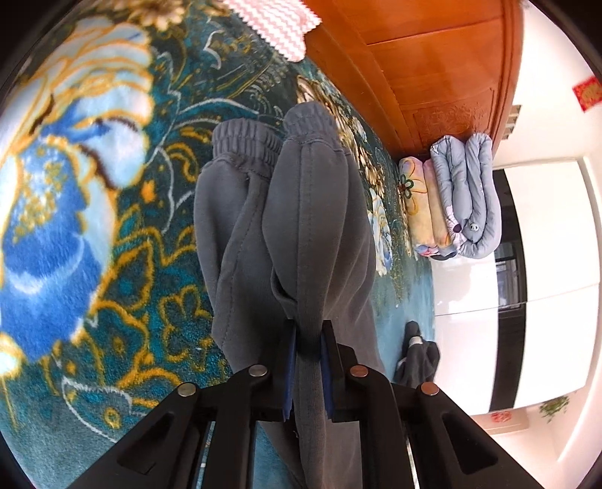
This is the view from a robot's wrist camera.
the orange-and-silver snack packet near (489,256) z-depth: No orange-and-silver snack packet in view
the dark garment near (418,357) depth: 47.4 centimetres
